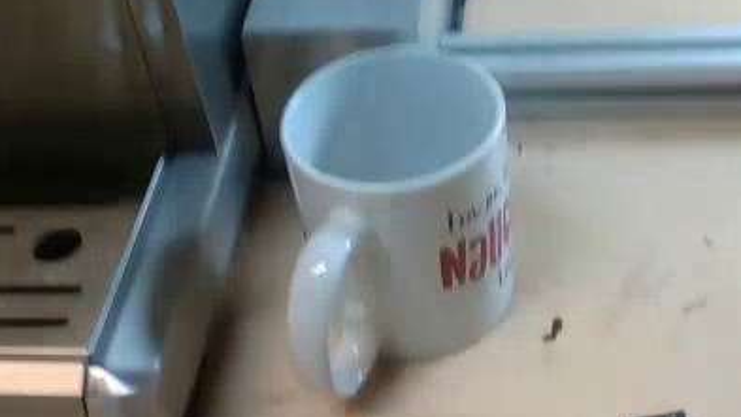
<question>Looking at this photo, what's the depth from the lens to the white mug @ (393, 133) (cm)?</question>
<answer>~45.9 centimeters</answer>
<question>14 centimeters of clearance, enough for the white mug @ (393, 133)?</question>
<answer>yes</answer>
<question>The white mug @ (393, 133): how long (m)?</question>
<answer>~0.119 meters</answer>
